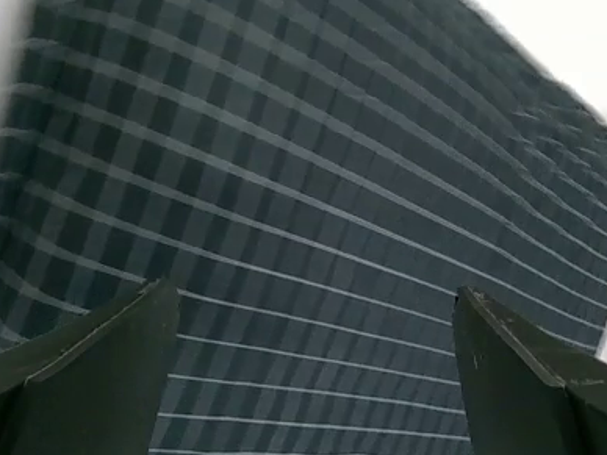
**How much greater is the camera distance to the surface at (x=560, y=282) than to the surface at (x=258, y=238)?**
Just about 180 millimeters.

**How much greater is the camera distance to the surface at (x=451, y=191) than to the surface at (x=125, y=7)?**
Just about 127 millimeters.

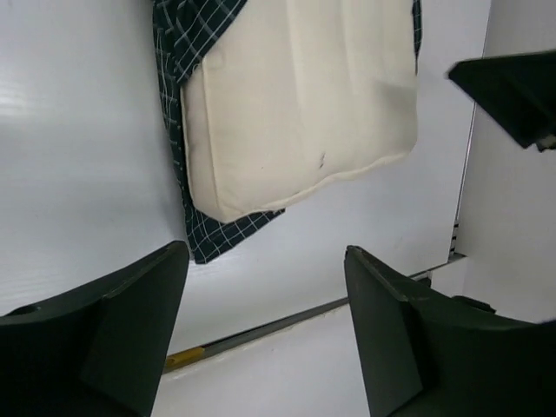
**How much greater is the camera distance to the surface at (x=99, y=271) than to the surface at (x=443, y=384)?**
Just about 212 millimeters.

